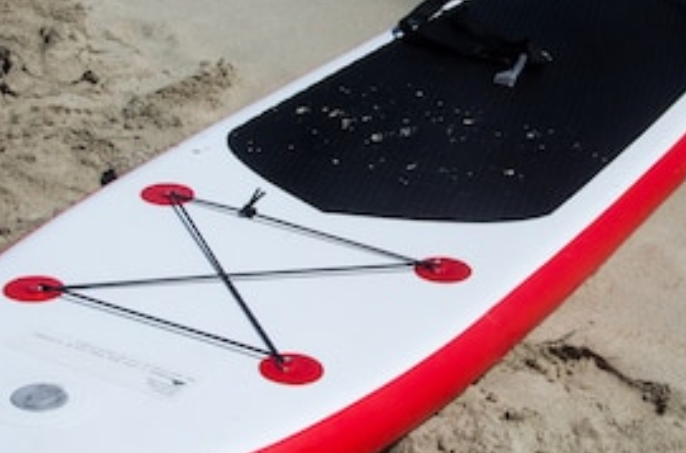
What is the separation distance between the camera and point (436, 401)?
116 inches

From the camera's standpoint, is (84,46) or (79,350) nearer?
(79,350)

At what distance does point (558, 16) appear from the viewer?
4.23m

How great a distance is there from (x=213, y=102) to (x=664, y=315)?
1.41 meters

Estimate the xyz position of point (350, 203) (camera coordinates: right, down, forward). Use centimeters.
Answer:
(2, -5, 336)

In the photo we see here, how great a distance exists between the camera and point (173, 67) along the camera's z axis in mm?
4313

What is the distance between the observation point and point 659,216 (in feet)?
12.6

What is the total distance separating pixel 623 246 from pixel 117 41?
63.4 inches

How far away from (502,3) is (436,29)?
0.33 m

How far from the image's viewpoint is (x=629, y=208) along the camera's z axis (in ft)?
11.3

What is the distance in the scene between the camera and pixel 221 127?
3.64 m

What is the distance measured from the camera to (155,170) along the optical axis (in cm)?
346

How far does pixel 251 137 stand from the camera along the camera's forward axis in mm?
3591

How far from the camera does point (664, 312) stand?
3.44m

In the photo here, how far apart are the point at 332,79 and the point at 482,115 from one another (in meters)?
0.41

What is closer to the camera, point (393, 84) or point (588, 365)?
point (588, 365)

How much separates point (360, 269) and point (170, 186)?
52cm

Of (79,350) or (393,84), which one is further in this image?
(393,84)

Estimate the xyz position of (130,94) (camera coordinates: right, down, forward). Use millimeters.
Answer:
(-576, -358, 4143)

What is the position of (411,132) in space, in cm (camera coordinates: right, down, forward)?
(16, -22, 362)

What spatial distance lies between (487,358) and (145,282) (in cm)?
71
